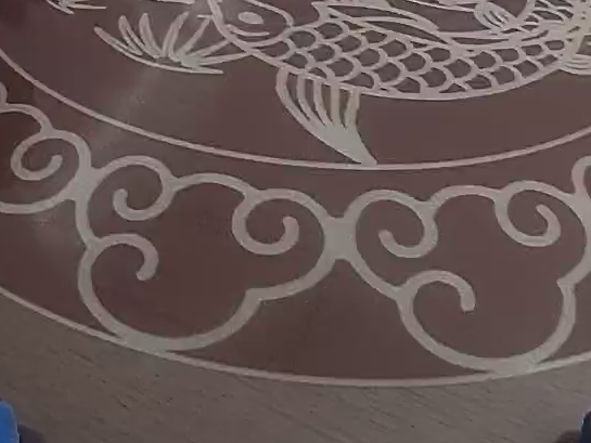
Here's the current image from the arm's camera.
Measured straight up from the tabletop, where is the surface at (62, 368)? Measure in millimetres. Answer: Its height is 0 mm.
